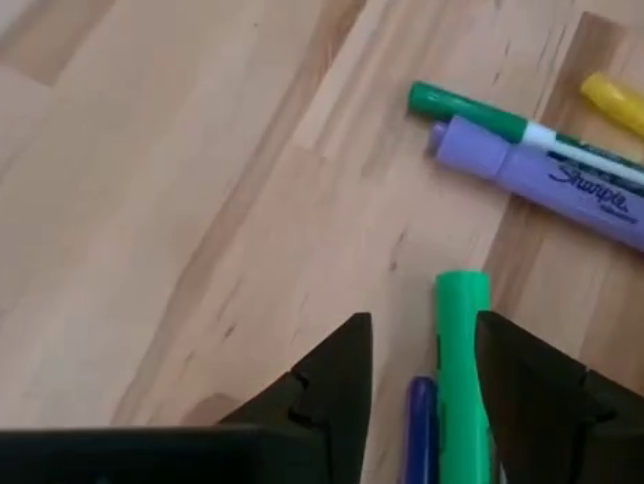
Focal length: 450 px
1. Would the purple marker at (587, 199) have a smaller row number than the green marker at (461, 378) in an image array where row 0 is the top? Answer in JSON.
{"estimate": "yes"}
2. With image x growing to the right, if the target is the purple marker at (587, 199) and the gripper is at the green marker at (461, 378), is the error (target x minus gripper x) positive or negative? Answer in JSON.
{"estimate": "positive"}
3. From the camera's view, to which side is the purple marker at (587, 199) displaced from the gripper, right or left? Answer in JSON.
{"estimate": "right"}
